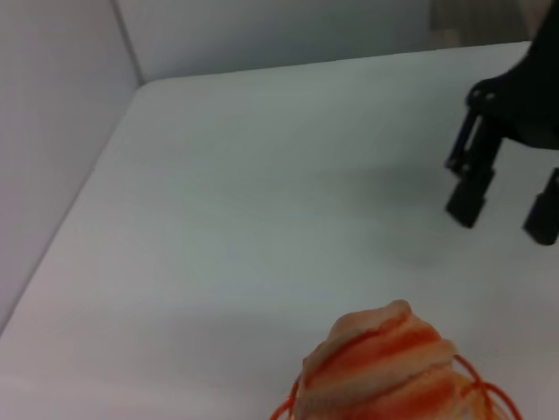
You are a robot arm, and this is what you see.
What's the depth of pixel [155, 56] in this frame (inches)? 26.8 in
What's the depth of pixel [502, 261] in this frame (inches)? 15.5 in
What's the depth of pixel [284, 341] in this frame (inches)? 14.9 in
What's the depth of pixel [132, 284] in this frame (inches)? 17.4 in
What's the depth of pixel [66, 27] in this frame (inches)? 21.2 in
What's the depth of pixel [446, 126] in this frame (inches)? 20.2 in
